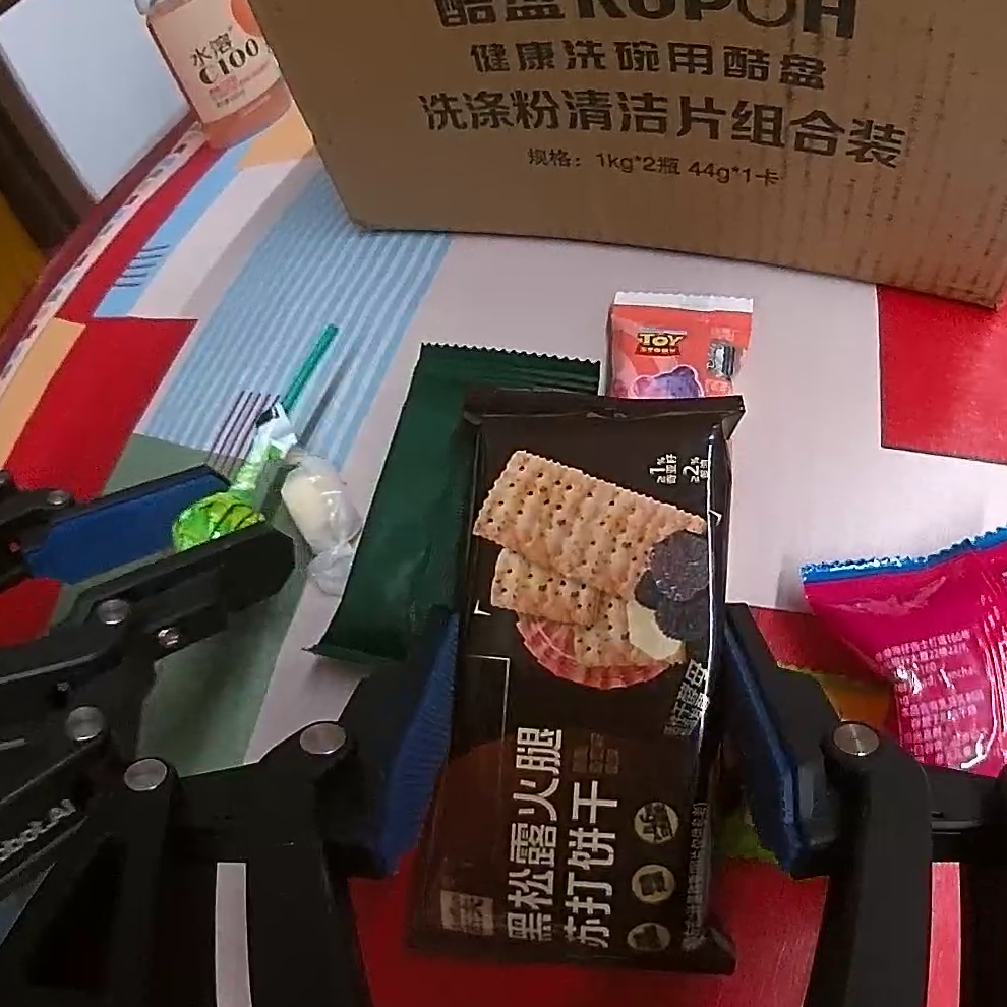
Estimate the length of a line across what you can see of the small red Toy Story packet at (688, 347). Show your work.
Physical span ≈ 3.8 cm
Endpoints: (606, 343), (746, 351)
Span in pixels = √((746 − 606)² + (351 − 343)²) = 140 px
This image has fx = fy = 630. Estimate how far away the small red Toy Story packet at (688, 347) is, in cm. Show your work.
Depth = focal length × physical span / span in pixels = 630 × 3.8 / 140 = 17.1 cm
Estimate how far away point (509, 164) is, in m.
0.173
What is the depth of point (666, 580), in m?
0.112
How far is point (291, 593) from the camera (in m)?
0.152
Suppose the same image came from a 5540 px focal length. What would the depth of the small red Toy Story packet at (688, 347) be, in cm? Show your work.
Depth = focal length × physical span / span in pixels = 5540 × 3.8 / 140 = 150.4 cm
